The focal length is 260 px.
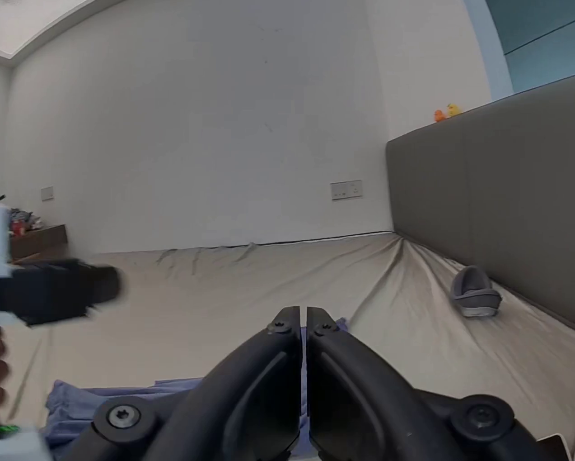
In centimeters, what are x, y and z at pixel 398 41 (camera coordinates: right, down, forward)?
(54.6, -92.5, 94.9)

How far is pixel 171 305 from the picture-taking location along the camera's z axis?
72.3 cm

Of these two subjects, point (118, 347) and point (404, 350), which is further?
point (118, 347)

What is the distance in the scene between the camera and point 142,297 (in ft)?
2.561

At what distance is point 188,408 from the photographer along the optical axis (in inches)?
2.04

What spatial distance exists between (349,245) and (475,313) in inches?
29.39

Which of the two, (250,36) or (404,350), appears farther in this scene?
(250,36)

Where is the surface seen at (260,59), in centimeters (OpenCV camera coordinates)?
(-16.8, -97.1, 124.8)

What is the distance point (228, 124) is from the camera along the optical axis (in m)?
1.313

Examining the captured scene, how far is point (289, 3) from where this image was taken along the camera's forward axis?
117.8 centimetres

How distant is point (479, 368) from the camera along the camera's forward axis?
0.998ft

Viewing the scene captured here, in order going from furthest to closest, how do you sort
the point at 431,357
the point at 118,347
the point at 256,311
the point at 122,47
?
the point at 122,47, the point at 256,311, the point at 118,347, the point at 431,357

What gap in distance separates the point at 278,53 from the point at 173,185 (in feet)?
3.221

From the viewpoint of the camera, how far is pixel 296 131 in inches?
52.36

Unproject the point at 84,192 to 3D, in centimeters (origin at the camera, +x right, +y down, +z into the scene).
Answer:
(-136.0, -20.5, 135.3)

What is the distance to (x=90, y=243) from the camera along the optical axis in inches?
55.80

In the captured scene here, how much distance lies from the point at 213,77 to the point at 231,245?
97.4 centimetres

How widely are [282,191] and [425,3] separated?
1.163m

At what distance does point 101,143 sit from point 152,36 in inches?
30.07

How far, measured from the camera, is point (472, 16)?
46.5cm

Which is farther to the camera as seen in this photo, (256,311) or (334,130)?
(334,130)

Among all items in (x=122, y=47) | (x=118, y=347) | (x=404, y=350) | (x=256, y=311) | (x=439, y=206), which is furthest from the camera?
(x=122, y=47)

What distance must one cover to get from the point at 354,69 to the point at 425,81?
56.5cm
